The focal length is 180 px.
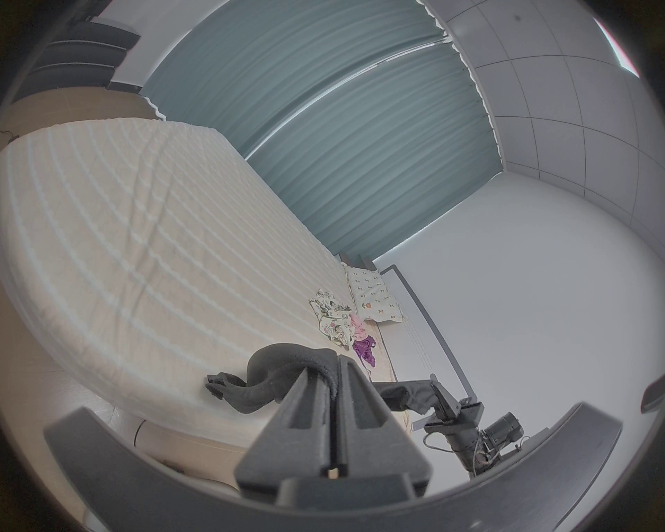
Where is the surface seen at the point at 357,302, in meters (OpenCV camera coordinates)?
(0.204, 0.285, 1.408)

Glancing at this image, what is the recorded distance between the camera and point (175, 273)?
0.340 meters

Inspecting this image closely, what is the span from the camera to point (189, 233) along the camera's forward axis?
435 millimetres

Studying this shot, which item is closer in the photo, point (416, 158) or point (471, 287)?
point (471, 287)

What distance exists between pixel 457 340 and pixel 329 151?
73.84 inches

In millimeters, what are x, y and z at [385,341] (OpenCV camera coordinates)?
(441, 619, 1387)

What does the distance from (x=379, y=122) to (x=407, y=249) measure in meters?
1.373

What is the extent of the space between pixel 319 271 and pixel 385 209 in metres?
1.171

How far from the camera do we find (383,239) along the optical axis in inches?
82.83

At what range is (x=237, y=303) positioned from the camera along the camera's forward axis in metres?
0.466

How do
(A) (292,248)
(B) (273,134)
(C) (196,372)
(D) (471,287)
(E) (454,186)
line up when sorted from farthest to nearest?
(E) (454,186), (B) (273,134), (D) (471,287), (A) (292,248), (C) (196,372)

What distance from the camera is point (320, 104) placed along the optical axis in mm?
1248

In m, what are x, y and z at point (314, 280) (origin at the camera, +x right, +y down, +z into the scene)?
(-0.101, 0.083, 1.032)

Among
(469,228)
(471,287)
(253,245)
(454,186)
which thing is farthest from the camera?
(454,186)

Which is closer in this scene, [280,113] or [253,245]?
[253,245]

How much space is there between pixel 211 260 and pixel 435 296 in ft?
5.108

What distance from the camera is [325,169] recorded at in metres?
1.595

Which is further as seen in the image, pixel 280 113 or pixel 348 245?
pixel 348 245

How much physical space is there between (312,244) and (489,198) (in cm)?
210.3

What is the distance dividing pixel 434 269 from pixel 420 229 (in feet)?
2.247

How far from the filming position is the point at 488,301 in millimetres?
1057

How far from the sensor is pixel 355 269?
178.4 cm

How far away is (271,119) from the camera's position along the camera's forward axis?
4.163 feet
